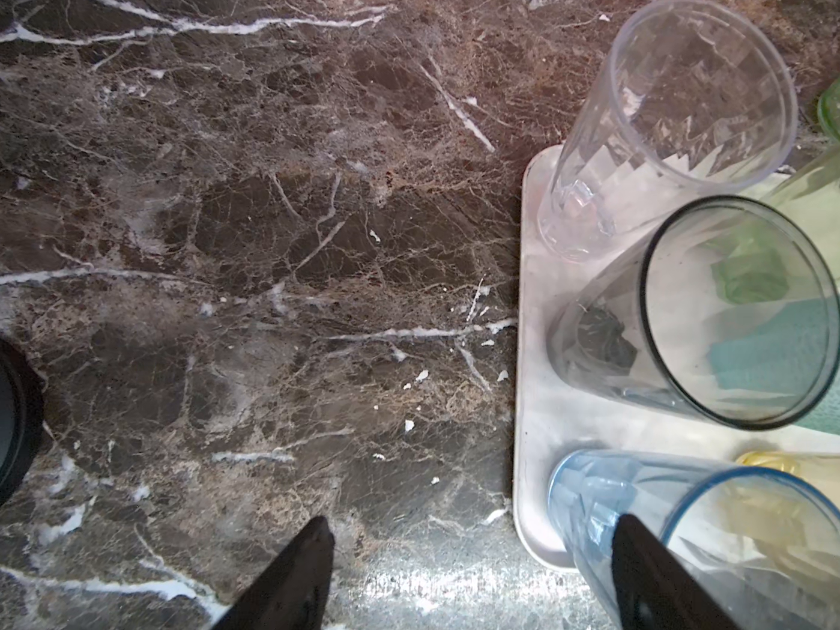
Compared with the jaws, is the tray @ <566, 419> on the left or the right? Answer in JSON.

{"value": "right"}

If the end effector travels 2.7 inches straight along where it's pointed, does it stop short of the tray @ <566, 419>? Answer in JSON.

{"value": true}

